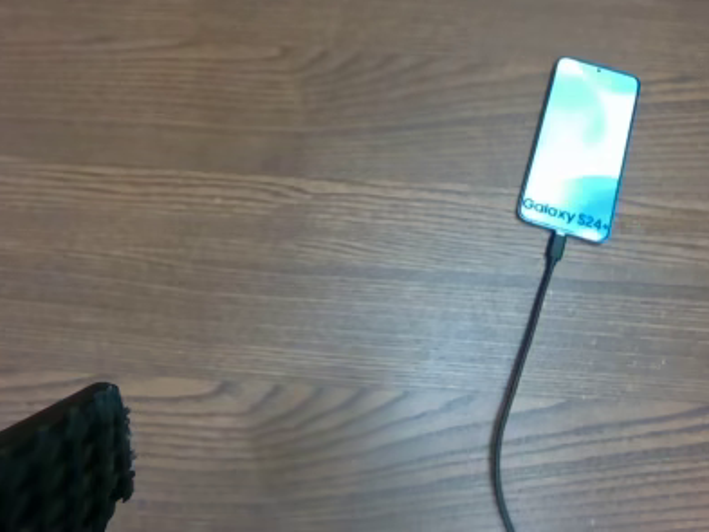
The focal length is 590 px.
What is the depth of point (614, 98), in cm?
50.5
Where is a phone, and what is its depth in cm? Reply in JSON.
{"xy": [567, 201], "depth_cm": 47.4}
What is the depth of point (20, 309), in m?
0.436
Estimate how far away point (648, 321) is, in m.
0.454
